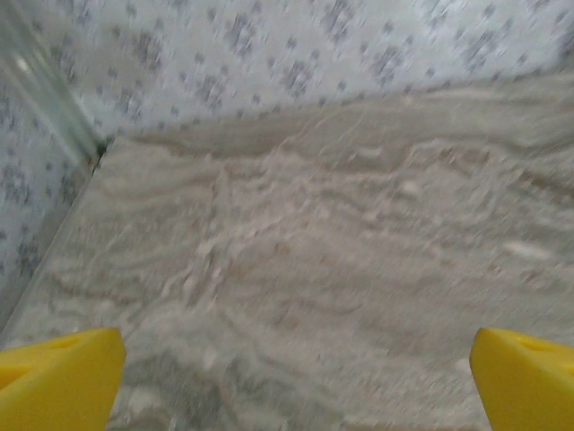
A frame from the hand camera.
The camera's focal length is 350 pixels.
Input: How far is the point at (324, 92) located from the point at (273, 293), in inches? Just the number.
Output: 11.9
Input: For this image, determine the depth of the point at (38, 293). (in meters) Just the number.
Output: 0.326
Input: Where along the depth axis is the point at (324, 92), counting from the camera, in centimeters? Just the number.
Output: 47.6
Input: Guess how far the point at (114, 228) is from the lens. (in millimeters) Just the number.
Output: 371
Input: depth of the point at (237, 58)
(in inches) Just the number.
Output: 17.4
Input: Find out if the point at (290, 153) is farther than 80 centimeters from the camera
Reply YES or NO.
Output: NO
